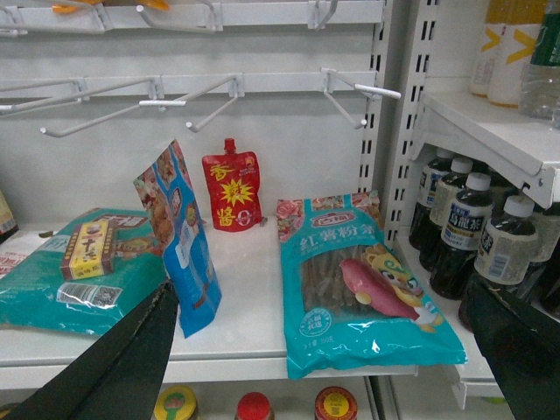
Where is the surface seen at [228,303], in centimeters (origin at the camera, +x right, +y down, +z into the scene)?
(-8.5, 12.3, 50.7)

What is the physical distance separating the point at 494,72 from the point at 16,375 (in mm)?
746

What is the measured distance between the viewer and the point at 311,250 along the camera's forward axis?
0.564 meters

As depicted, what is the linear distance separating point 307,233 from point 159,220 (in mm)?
298

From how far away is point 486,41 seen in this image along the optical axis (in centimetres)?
53.5

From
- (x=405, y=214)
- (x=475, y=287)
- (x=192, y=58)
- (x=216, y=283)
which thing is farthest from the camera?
(x=405, y=214)

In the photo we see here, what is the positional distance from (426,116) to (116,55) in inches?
20.37

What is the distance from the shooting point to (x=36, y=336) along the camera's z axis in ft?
1.484

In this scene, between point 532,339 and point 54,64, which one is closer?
point 532,339

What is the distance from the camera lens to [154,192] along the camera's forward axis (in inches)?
14.07

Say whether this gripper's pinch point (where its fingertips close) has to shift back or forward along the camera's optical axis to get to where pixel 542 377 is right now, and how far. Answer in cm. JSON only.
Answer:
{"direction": "back", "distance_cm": 2.5}

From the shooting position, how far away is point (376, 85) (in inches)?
23.80

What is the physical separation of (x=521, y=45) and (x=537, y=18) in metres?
0.031

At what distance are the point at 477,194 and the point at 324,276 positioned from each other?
253 millimetres

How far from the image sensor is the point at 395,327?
0.413 metres

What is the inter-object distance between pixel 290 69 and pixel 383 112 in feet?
0.659

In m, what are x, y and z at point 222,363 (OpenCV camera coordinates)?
(-0.079, 0.177, 0.426)

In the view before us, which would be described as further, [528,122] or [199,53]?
[199,53]

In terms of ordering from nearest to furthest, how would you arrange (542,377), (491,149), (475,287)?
(542,377) → (475,287) → (491,149)

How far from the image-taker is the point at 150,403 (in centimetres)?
8.4

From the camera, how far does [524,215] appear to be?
1.434 ft

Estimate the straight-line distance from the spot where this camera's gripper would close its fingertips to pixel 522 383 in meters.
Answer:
0.052

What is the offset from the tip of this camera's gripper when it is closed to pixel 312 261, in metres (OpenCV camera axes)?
(0.029, 0.044, 0.439)

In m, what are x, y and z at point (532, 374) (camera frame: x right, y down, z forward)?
(0.055, 0.035, 0.078)

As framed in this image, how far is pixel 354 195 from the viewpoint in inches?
27.78

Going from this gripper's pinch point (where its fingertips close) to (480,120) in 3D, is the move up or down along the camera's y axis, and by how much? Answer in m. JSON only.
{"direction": "up", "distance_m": 0.146}

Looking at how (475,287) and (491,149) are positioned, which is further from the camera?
(491,149)
